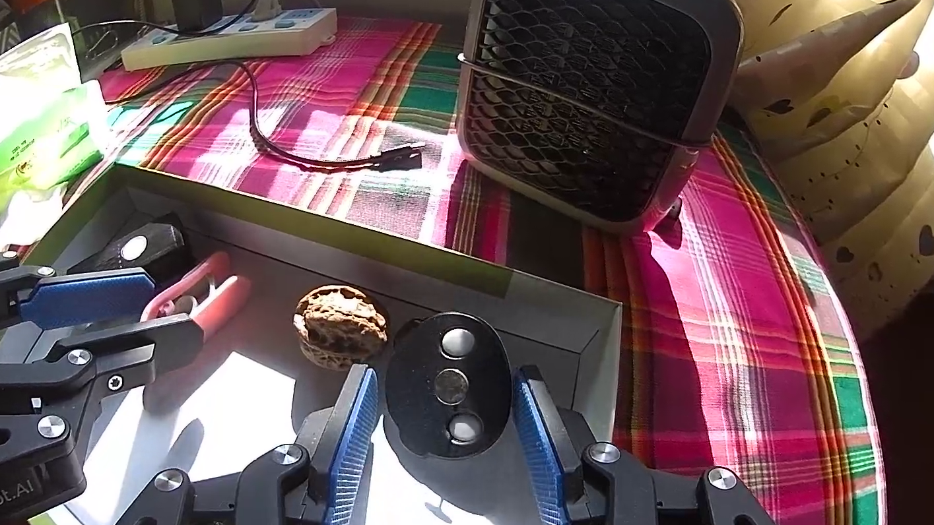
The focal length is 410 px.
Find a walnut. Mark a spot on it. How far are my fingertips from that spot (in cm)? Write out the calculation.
Where the fingertips would meet: pixel (443, 386), depth ~ 12.9 cm
Walnut: pixel (340, 326), depth ~ 12.1 cm
Forward = object depth - fingertip depth = 12.1 - 12.9 = -0.8 cm
Right of the fingertips ~ -3.1 cm
Down from the fingertips ~ -2.1 cm
Straight-line distance = sqrt(forward**2 + right**2 + down**2) = sqrt((-0.8)**2 + (-3.1)**2 + (-2.1)**2) = 3.8 cm
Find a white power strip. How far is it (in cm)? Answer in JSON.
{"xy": [233, 37], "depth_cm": 29.1}
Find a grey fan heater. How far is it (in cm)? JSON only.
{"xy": [587, 96], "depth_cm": 14.3}
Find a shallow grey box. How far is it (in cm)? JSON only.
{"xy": [600, 351], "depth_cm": 12.4}
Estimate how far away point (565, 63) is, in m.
0.138
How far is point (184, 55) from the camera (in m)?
0.304
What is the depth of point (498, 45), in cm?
14.7
